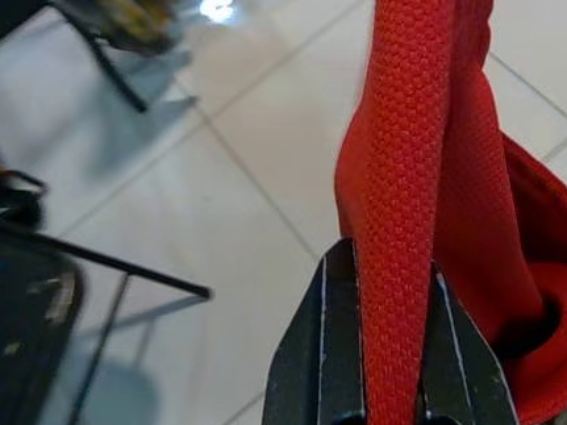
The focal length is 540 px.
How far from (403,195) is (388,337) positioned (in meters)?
0.018

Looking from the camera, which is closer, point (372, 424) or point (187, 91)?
point (372, 424)

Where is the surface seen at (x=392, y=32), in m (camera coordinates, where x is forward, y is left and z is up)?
(0.064, -0.014, 0.023)

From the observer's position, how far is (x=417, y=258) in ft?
0.219

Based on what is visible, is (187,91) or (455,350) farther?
(187,91)

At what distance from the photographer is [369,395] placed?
0.065 meters

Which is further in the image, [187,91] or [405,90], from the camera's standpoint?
[187,91]

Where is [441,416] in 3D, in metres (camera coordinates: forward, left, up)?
(0.062, -0.019, -0.024)

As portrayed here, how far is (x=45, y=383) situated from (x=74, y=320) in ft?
0.284

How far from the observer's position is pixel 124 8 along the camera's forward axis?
99.1cm

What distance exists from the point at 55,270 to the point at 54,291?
0.033m

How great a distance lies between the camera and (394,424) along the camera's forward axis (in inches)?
2.55

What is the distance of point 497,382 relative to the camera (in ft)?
0.216

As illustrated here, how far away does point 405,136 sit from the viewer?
0.064 metres

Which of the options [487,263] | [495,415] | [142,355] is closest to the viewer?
[495,415]

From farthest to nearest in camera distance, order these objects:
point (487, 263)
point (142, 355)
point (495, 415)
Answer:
point (142, 355)
point (487, 263)
point (495, 415)

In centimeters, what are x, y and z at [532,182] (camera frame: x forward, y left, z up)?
(12.3, -6.0, 0.7)

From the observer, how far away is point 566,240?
126 millimetres

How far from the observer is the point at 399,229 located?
6.6 centimetres

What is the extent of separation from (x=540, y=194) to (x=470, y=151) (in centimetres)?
4.3

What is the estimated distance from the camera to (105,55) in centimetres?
113.5

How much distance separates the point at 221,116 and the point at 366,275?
1147 mm
